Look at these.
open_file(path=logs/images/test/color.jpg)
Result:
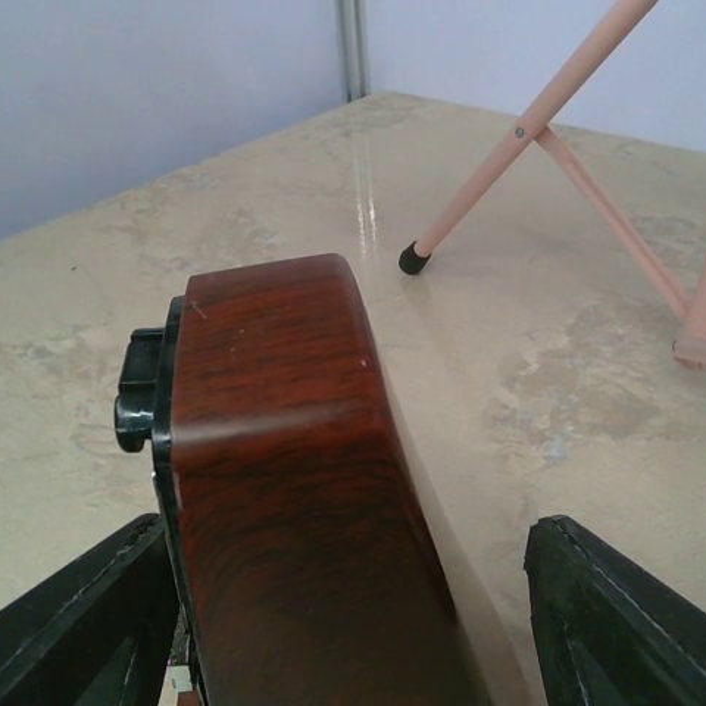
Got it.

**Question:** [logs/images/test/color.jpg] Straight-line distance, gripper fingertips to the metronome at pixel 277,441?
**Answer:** 0.041m

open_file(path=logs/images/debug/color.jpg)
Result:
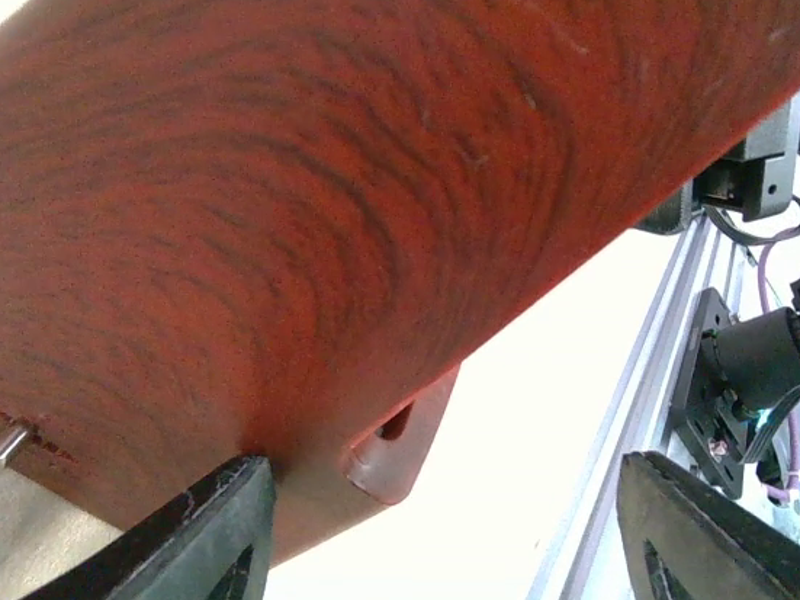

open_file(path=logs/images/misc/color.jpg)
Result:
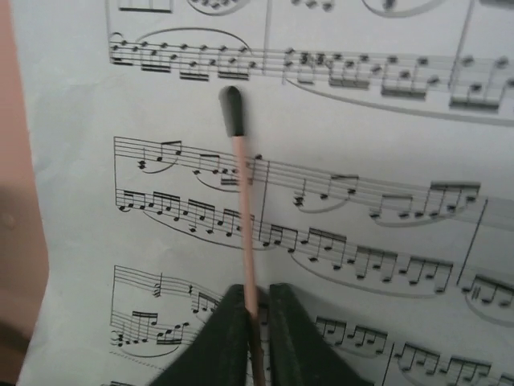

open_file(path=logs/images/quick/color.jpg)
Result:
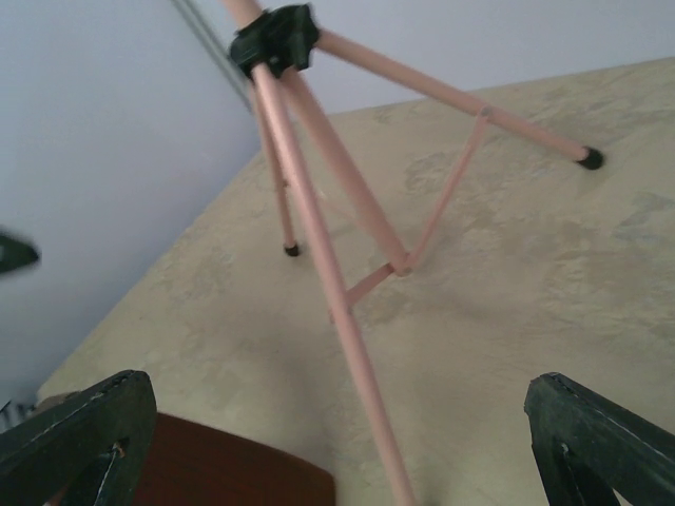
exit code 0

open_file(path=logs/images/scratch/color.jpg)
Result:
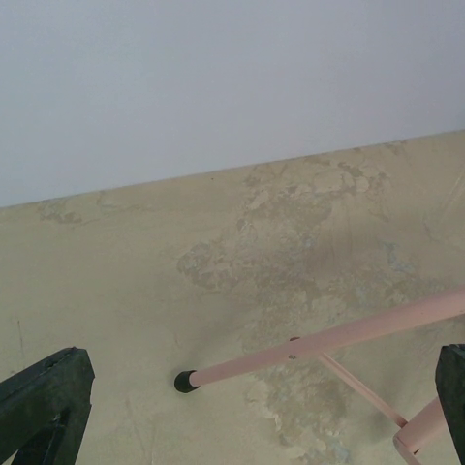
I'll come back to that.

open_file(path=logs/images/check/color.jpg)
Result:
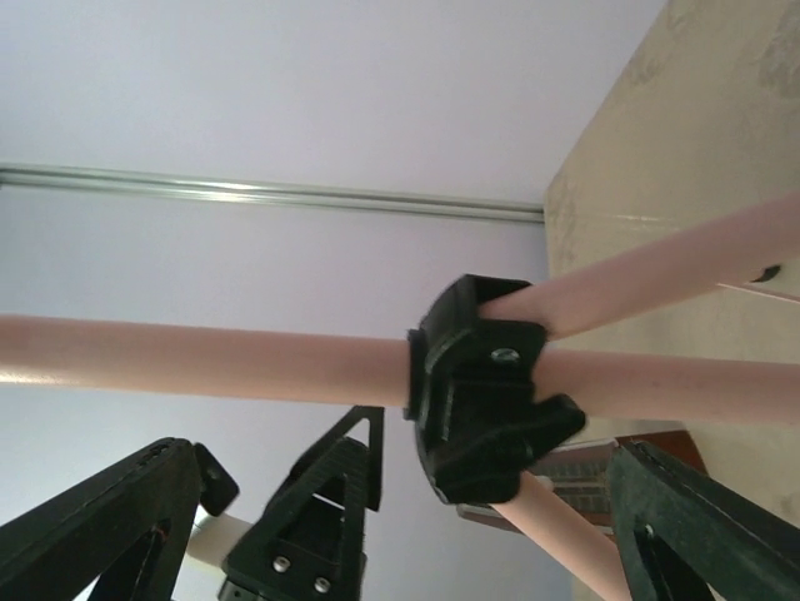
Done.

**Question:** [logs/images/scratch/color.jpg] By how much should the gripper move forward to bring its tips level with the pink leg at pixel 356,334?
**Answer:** 0.101m

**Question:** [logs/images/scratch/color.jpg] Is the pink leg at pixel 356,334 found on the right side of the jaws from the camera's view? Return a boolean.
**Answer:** true

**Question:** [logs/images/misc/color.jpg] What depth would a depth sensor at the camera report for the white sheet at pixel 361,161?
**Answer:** 0.071m

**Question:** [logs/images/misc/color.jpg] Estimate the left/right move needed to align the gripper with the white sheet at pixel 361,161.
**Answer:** right 0.023m

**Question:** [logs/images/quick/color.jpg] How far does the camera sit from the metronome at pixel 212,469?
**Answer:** 0.244m

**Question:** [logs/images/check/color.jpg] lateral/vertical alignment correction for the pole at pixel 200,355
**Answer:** left 0.052m and up 0.003m

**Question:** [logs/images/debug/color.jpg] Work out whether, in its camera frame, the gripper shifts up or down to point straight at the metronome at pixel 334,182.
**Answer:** up

